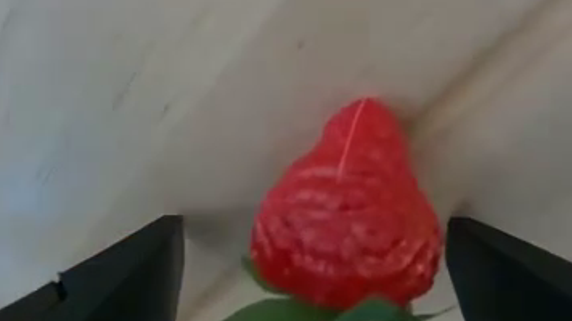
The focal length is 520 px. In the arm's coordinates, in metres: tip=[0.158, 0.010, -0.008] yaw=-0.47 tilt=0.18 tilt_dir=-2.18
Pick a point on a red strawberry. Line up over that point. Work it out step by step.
Red strawberry: pixel (347, 215)
Spot straight below the gripper: (319, 238)
Error right in the picture ≈ 0.003 m
Error up in the picture ≈ 0.021 m
Picture right, in the arm's axes = (cos(yaw), sin(yaw)) = (cos(-0.47), sin(-0.47)) = (0.892, -0.453)
Picture up, in the arm's axes = (-sin(yaw), cos(yaw)) = (0.453, 0.892)
Move = error right · picture right + error up · picture up = 0.003 · (0.892, -0.453) + 0.021 · (0.453, 0.892) = (0.012, 0.017) m
Goal = tip + move = (0.158, 0.010) + (0.012, 0.017) = (0.170, 0.027) m
Length of the move = √(0.012² + 0.017²) = 0.021 m
Lined up to begin with (within 0.02 m)? 0.021 ≥ 0.02, so no
